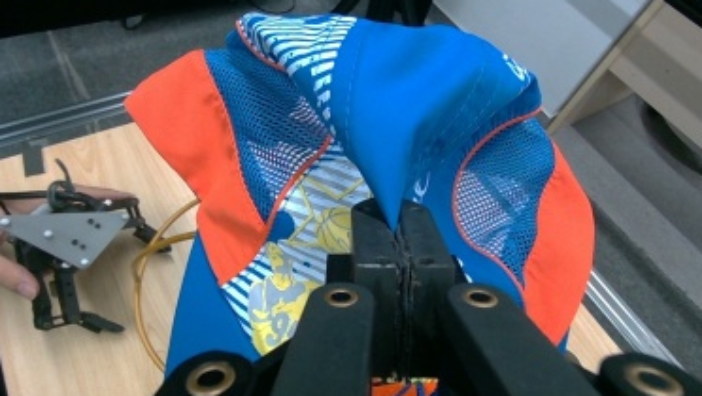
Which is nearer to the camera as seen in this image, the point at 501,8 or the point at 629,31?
the point at 629,31

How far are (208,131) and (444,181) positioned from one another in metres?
0.086

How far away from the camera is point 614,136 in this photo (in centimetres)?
164.4

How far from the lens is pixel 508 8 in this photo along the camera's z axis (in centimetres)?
150.5

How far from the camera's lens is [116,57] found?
4.680 feet

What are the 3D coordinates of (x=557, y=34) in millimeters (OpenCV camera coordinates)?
(701, -553, 1391)

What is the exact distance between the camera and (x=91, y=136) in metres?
0.537

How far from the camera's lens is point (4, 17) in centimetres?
120.0

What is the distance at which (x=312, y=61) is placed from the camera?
114mm

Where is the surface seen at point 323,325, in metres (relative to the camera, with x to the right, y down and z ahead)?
(-0.004, 0.020, 0.064)

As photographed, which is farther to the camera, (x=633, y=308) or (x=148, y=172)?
(x=633, y=308)

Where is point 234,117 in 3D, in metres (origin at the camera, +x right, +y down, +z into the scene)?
(-0.041, -0.028, 0.146)

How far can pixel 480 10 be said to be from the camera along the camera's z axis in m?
1.610

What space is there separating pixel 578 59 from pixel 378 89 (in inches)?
59.83

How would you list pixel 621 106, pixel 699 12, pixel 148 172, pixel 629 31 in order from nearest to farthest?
pixel 148 172, pixel 699 12, pixel 629 31, pixel 621 106

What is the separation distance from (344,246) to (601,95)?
173.2 centimetres

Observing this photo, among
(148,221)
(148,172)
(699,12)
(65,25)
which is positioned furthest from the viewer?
(65,25)

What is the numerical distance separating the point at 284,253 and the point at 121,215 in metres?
0.294

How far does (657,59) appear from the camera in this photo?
47.44 inches

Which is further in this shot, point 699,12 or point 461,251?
point 699,12

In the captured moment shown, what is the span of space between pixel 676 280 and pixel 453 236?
1595mm

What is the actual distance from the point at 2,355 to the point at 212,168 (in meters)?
0.407

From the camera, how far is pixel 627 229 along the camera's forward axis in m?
1.402
